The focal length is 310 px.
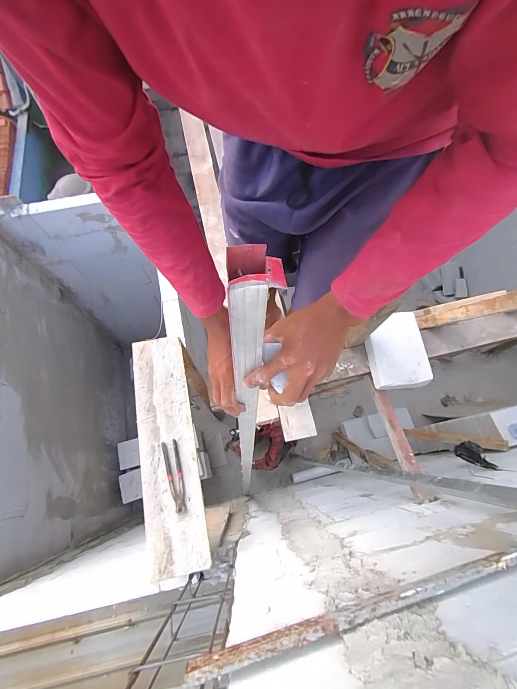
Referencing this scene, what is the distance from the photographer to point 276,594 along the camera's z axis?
667mm

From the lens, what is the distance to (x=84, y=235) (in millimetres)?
1788

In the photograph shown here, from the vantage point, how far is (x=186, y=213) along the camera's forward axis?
0.414 m

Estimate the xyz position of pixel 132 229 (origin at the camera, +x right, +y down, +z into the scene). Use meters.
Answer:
(-0.156, -0.143, 0.380)

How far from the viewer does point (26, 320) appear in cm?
169.1

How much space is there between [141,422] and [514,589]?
3.245ft

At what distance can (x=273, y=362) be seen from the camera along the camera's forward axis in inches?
14.88

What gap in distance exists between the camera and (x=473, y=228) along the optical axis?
0.292 m

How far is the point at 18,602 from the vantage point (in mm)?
1084

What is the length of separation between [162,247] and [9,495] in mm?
1603

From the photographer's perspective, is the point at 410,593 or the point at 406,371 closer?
the point at 410,593

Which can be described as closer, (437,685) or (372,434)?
(437,685)

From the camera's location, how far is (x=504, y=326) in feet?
4.184

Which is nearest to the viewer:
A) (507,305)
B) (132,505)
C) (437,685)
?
(437,685)

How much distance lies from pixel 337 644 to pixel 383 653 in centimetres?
7.9

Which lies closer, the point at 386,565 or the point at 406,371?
the point at 386,565

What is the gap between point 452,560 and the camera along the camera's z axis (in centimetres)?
63.8

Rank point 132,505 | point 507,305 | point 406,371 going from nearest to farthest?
point 507,305 < point 406,371 < point 132,505

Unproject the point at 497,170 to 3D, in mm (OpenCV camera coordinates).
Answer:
(200, -145, 255)

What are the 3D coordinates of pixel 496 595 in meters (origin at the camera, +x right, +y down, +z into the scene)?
(0.376, 0.396, 0.482)

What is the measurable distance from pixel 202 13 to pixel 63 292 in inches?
90.76

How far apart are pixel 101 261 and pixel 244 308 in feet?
6.828

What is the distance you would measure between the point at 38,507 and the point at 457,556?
179.8cm
